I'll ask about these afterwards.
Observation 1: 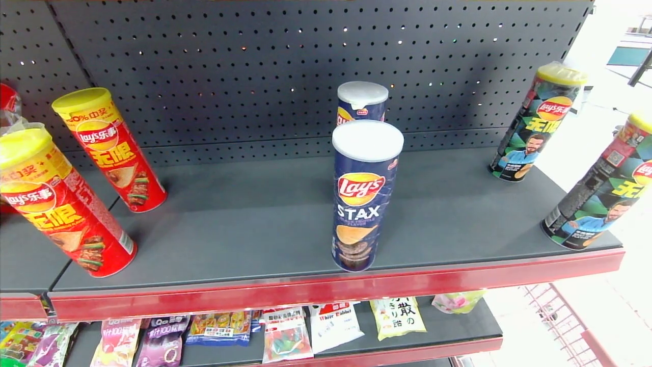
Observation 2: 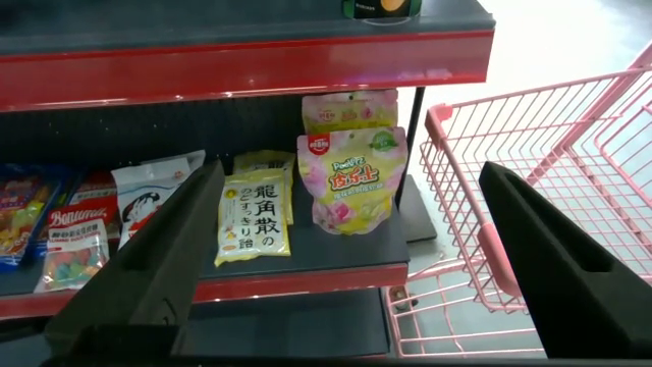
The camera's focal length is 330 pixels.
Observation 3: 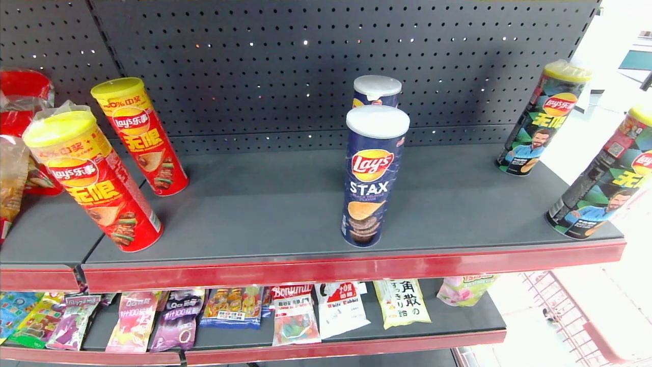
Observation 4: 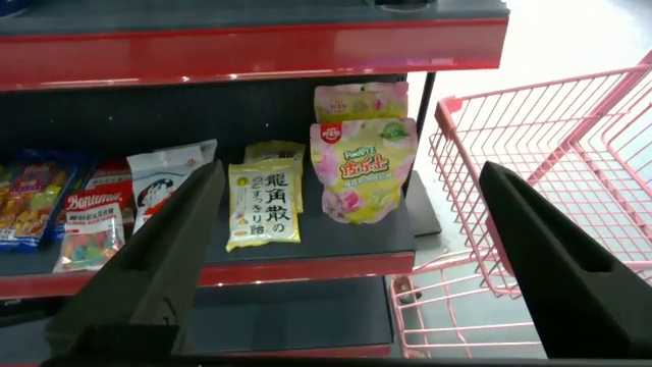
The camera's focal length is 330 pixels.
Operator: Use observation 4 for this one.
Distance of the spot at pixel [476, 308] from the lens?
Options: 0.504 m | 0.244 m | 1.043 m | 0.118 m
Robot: 1.043 m
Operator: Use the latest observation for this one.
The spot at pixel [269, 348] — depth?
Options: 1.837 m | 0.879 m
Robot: 0.879 m
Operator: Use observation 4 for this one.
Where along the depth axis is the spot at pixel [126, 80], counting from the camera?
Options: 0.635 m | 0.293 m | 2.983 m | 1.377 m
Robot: 0.293 m
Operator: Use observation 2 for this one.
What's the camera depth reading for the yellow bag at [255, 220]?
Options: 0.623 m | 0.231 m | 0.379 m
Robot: 0.623 m
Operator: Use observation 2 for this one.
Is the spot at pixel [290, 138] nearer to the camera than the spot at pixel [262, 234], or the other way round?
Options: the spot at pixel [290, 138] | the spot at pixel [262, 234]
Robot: the spot at pixel [262, 234]
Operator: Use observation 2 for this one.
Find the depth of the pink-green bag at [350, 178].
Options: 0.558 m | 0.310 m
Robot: 0.558 m
